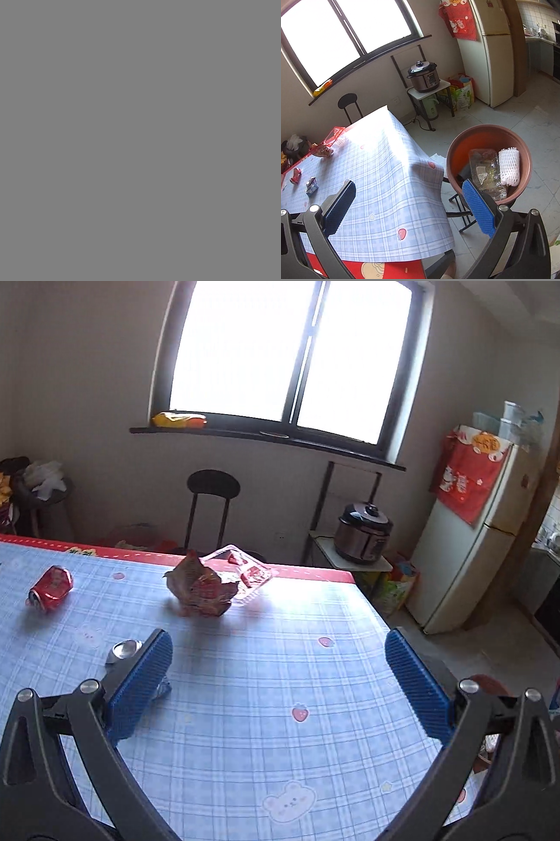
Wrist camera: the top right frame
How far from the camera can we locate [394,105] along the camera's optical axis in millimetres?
1548

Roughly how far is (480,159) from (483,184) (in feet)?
0.299

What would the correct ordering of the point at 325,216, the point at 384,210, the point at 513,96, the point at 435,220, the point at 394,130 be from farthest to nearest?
the point at 513,96, the point at 394,130, the point at 384,210, the point at 435,220, the point at 325,216

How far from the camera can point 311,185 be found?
397mm

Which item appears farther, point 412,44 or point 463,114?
point 463,114

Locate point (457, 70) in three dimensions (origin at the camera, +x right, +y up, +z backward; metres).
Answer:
(0.511, 0.926, -1.558)

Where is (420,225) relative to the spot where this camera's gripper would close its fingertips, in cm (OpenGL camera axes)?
(1.4, -11.8, -8.0)

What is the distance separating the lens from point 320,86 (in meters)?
1.091

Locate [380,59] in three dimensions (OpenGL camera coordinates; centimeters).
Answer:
(-39.6, 84.0, -114.8)

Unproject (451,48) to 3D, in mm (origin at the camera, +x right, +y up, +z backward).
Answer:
(419, 1130, -1335)

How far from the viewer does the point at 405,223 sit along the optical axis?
21.5 cm

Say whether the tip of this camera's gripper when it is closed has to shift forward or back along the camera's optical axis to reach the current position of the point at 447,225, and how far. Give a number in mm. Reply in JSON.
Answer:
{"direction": "forward", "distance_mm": 110}

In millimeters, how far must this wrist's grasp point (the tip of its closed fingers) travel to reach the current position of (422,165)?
199

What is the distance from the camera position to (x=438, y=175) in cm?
34.4

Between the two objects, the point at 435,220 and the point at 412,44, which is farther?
the point at 412,44

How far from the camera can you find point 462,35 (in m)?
1.024

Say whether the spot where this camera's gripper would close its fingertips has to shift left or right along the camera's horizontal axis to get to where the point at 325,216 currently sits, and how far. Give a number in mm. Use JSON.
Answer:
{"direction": "left", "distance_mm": 46}

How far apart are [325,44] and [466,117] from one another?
5.943 feet

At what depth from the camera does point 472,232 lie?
0.693m

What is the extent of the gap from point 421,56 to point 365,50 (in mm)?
634

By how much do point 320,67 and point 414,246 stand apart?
1.678m

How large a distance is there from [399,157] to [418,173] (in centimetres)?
6.7

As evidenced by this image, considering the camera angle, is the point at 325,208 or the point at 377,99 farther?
the point at 377,99

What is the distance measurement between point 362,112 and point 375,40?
87.6 cm

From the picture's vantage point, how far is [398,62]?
125.0cm

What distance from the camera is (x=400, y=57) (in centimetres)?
121.7

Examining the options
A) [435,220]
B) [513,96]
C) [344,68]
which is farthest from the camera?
[513,96]
